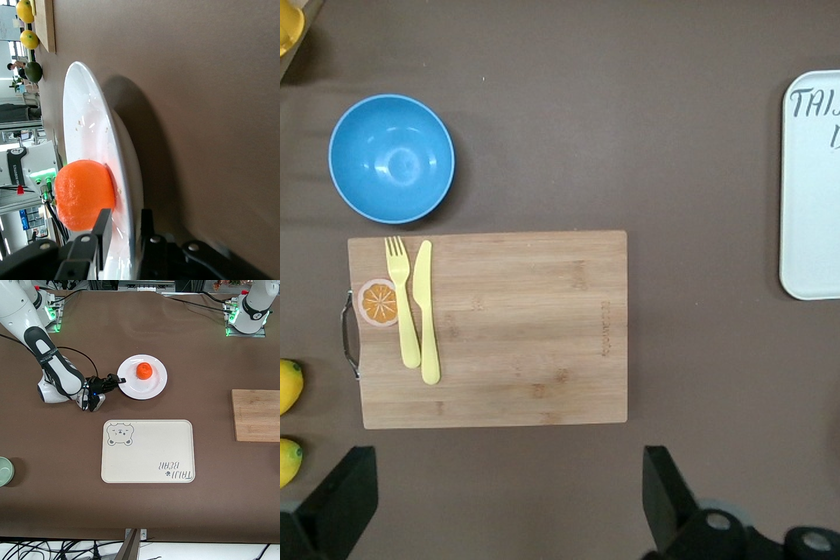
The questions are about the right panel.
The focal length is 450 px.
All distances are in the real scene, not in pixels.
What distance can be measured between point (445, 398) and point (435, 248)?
0.609 ft

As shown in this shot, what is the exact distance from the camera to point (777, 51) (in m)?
0.536

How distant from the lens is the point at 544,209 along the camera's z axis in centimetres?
54.3

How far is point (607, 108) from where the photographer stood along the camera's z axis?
53.3 centimetres

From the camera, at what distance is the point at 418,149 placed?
20.18 inches

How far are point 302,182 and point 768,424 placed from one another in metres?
0.653

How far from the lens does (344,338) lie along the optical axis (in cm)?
54.7

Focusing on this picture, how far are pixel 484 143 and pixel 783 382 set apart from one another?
476 millimetres

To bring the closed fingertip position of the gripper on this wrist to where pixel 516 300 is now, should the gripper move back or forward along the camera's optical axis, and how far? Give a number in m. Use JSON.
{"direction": "forward", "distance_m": 0.378}

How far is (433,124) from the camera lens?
486 mm

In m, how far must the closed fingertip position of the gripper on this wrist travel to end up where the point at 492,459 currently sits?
0.450

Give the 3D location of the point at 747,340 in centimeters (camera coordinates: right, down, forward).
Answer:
(23.4, 7.5, 57.4)

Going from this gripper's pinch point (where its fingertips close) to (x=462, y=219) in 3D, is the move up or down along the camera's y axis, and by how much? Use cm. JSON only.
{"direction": "up", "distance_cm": 13.6}

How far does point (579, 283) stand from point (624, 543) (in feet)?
1.170

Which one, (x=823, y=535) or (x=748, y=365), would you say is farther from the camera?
(x=748, y=365)

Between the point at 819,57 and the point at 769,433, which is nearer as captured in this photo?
the point at 819,57

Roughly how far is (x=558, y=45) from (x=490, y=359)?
1.243 ft

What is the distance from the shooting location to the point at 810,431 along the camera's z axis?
1.946 feet

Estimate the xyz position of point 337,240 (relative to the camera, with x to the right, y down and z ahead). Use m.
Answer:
(-0.269, -0.049, 0.534)

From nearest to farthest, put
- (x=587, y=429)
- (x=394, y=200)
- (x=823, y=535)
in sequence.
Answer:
(x=823, y=535), (x=394, y=200), (x=587, y=429)

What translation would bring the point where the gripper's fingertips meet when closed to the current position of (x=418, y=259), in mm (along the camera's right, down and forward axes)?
(-150, -88, 364)

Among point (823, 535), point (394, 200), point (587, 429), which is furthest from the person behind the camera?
point (587, 429)

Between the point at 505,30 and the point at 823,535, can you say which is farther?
the point at 505,30

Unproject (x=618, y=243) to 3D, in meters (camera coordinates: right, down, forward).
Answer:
(0.067, -0.043, 0.538)

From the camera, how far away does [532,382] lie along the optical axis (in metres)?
0.553

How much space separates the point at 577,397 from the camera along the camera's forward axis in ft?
1.829

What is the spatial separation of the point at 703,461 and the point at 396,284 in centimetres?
44.8
